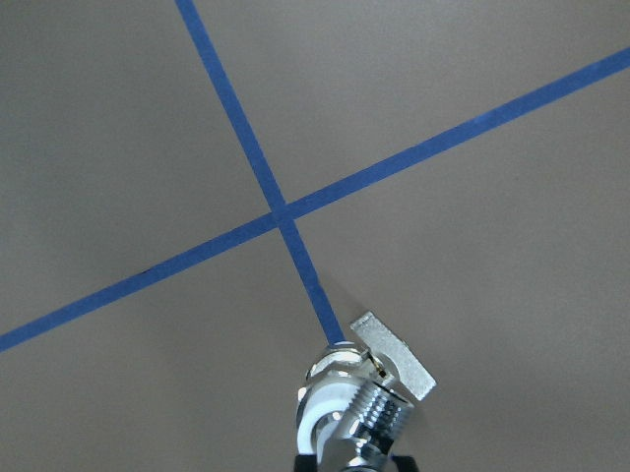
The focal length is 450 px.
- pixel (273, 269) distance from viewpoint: 27.7 centimeters
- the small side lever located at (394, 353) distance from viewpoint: 21.7 centimeters
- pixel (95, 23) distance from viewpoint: 29.0 centimeters
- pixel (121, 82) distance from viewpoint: 28.8 centimeters
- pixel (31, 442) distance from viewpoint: 29.9 centimeters
